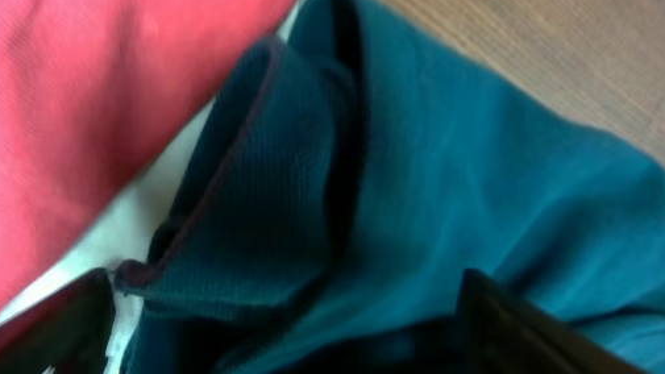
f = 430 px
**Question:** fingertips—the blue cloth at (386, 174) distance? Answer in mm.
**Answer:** 35

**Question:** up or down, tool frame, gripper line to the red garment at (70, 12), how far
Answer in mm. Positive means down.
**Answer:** -58

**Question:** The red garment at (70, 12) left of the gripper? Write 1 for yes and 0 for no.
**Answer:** 1

